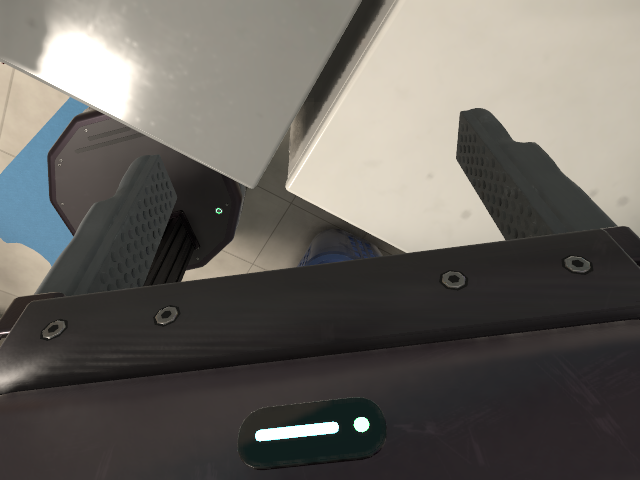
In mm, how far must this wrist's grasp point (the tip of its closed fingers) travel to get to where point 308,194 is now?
351

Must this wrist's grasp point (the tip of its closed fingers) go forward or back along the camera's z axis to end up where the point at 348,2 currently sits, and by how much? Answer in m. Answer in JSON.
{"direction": "forward", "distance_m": 0.243}

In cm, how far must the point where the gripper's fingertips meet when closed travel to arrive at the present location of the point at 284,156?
124.3

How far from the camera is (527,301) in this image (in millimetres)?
66

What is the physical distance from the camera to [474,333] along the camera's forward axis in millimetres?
64

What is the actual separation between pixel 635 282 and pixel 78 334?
0.093 meters

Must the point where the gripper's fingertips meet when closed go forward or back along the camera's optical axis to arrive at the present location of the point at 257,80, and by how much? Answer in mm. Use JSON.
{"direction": "forward", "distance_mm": 278}

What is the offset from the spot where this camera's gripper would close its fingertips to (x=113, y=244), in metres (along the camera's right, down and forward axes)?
(-0.054, 0.033, -0.044)

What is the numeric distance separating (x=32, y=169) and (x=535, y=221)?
1.624 meters

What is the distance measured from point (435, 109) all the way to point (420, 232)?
158 mm

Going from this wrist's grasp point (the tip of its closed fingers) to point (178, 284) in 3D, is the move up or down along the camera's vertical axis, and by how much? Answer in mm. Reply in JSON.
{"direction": "down", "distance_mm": 41}

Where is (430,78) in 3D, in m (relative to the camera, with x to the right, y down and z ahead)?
(0.117, -0.171, 0.443)

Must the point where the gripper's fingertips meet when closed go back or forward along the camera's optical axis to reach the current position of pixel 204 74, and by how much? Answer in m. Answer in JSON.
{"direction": "forward", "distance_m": 0.274}

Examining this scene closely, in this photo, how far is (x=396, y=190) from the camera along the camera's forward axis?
1.680ft

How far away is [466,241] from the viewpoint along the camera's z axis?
1.821ft

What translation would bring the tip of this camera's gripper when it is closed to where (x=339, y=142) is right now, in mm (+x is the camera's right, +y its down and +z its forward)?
(26, -79, 317)

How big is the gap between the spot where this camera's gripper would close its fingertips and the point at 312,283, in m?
0.094

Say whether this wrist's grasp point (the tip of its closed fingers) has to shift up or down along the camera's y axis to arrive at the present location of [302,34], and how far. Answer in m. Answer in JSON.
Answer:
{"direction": "up", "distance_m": 0.172}

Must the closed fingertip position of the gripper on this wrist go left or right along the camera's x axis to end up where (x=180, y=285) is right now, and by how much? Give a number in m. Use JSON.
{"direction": "left", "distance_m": 0.023}

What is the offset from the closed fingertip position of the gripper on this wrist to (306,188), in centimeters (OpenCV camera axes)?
(-1.3, -3.0, 34.6)
